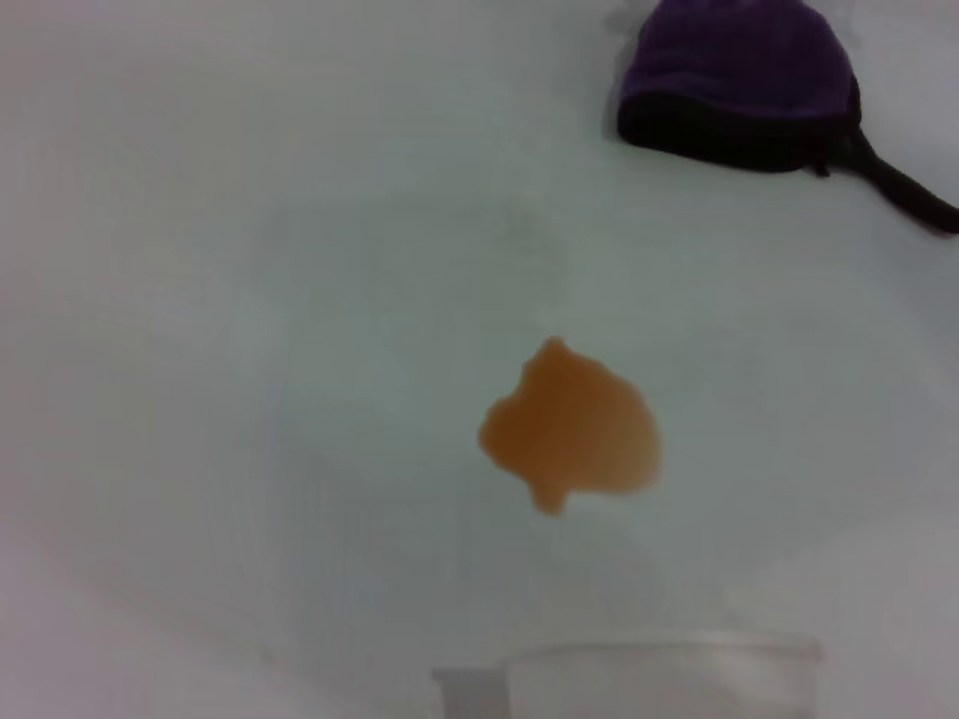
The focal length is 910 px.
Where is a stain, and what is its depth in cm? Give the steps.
Location: (574, 430)
Edges: (521, 382), (629, 490)
Apparent size = √((629 − 521)² + (490 − 382)²) = 153 px
Actual size ≈ 4.6 cm
Depth = focal length × actual size ÷ apparent size = 910 × 4.6 ÷ 153 = 27.4 cm
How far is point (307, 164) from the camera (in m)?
0.313
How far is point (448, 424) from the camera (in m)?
0.270
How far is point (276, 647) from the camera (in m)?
0.228
